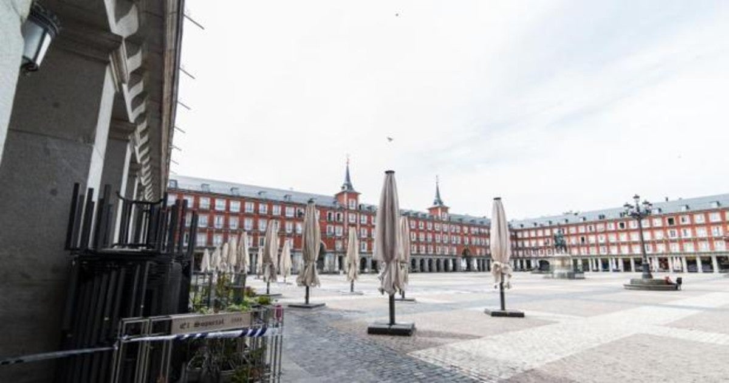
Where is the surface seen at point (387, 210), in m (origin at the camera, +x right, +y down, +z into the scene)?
(0.58, 0.48, 8.86)

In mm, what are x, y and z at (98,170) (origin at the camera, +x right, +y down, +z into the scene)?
(-3302, -260, 4418)

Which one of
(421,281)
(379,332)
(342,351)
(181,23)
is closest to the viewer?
(181,23)

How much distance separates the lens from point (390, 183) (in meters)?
9.16

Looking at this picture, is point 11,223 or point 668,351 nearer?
point 11,223

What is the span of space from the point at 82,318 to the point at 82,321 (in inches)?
1.0

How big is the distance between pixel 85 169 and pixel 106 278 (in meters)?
1.50

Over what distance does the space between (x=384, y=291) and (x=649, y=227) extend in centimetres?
9198

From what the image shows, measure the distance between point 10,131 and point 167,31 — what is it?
7.85 ft

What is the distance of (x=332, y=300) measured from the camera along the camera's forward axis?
1534cm

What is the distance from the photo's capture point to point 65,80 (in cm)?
419

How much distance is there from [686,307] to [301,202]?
59047mm

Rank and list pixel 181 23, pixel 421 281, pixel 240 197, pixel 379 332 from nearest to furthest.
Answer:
pixel 181 23
pixel 379 332
pixel 421 281
pixel 240 197

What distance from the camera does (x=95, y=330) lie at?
3.13 metres

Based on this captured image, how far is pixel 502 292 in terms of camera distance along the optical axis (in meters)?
10.9

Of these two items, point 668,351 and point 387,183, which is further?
point 387,183

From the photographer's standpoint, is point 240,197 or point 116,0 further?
point 240,197

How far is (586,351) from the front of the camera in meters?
6.55

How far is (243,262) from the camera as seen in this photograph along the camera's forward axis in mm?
19828

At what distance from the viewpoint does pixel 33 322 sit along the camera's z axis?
3545 mm

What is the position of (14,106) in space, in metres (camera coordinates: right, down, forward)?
(-3.75, -0.91, 3.82)

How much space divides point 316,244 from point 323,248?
176 feet

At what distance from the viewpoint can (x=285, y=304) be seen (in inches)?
520
